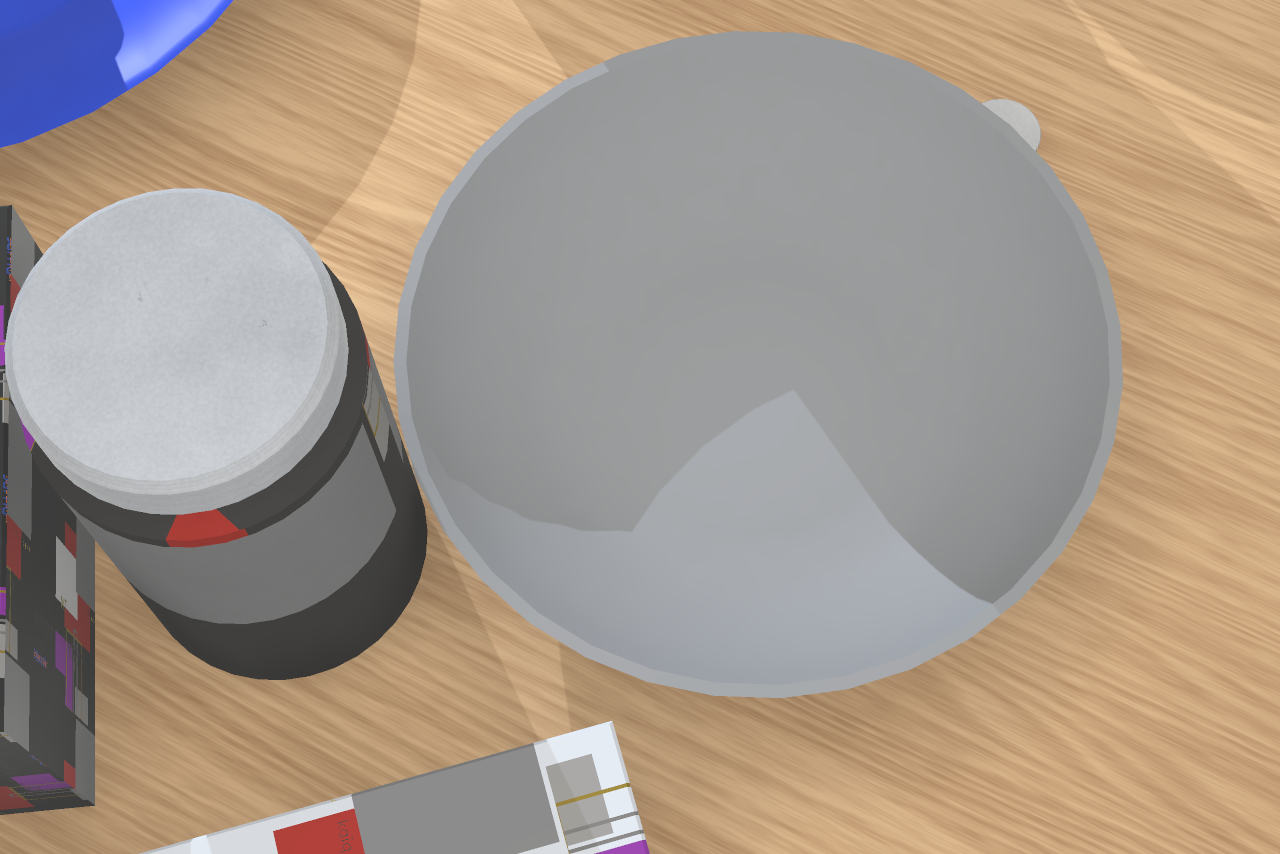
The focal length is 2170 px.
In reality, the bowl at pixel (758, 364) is 16.8 cm wide.
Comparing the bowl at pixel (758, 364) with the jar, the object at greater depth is the bowl.
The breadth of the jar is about 6.7 cm.
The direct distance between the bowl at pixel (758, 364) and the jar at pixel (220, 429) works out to 17.4 cm.
